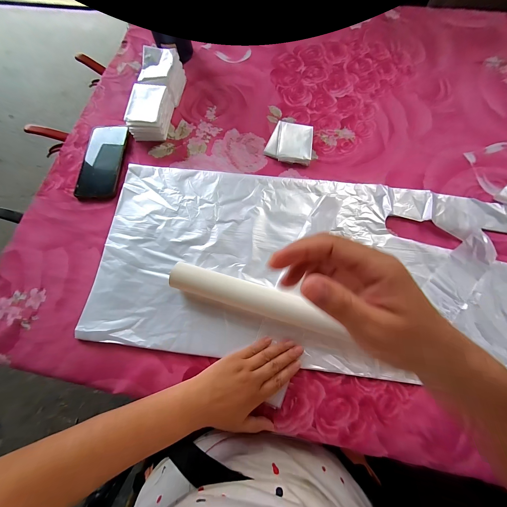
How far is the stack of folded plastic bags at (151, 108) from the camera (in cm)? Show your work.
Edges: (148, 84), (148, 141)
Real size across the line of sight ≈ 11.0 cm
Apparent size = 141 - 84 = 57 px
Focal length ≈ 220 px
Depth = focal length · real size / apparent size = 220 · 11.0 / 57 = 42.5 cm
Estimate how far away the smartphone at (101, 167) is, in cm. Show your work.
Edges: (109, 126), (93, 200)
Real size across the line of sight ≈ 14.6 cm
Apparent size = √((109 - 93)² + (200 - 126)²) = 76 px
Depth = focal length · real size / apparent size = 220 · 14.6 / 76 = 42.3 cm
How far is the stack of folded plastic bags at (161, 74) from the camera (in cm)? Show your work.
Edges: (175, 49), (175, 107)
Real size across the line of sight ≈ 12.0 cm
Apparent size = 107 - 49 = 58 px
Depth = focal length · real size / apparent size = 220 · 12.0 / 58 = 45.5 cm
